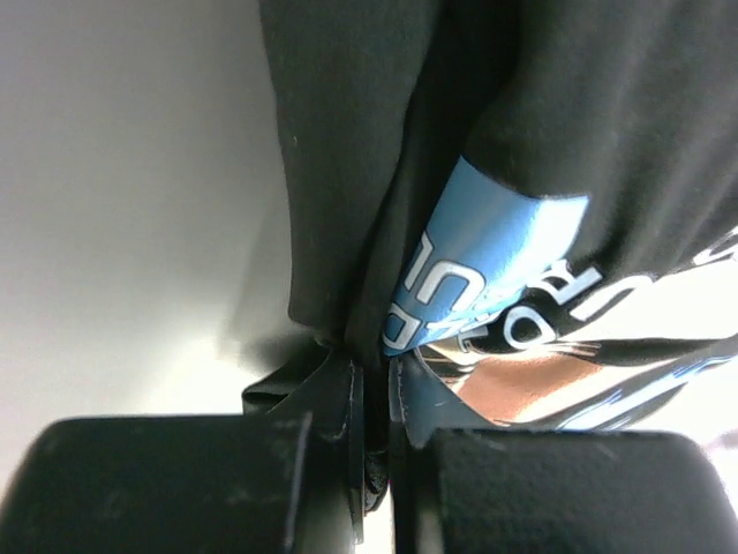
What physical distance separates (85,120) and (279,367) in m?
0.088

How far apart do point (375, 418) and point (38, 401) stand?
10.6cm

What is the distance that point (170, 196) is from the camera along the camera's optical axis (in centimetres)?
10.4

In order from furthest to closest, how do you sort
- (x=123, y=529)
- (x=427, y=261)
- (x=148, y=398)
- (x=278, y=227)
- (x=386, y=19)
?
(x=148, y=398), (x=278, y=227), (x=427, y=261), (x=386, y=19), (x=123, y=529)

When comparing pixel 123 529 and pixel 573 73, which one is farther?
pixel 573 73

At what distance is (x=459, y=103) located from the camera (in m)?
0.092

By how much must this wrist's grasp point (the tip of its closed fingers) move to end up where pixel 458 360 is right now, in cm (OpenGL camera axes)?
(2.7, -0.9, -0.3)

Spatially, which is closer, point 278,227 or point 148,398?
point 278,227

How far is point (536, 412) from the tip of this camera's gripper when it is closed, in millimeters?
91

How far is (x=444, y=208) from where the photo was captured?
0.095 meters

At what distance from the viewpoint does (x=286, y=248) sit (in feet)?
0.413

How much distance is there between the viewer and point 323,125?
8.6 cm

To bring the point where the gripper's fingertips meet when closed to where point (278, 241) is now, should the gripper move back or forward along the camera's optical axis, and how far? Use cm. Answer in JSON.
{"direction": "back", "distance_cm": 2.6}

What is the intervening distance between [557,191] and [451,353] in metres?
0.072

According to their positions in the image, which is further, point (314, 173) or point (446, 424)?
point (314, 173)

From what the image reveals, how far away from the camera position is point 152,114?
91 mm

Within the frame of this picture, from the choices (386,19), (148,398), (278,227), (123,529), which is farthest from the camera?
(148,398)

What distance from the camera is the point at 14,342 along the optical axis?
11.8cm

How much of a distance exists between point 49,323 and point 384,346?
0.089 m

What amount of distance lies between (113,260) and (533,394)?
6.27 inches

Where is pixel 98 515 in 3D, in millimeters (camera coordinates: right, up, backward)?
(-19, -16, -30)

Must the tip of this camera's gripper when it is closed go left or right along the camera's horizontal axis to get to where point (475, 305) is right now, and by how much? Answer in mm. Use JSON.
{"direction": "right", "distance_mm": 23}

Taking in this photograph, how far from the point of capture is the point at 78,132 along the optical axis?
0.089 m

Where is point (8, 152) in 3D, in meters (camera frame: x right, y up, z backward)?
(-0.072, 0.024, -0.087)

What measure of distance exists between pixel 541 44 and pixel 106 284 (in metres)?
0.113

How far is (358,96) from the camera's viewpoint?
8.3 cm

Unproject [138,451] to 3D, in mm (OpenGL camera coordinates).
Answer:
(-17, -13, -33)
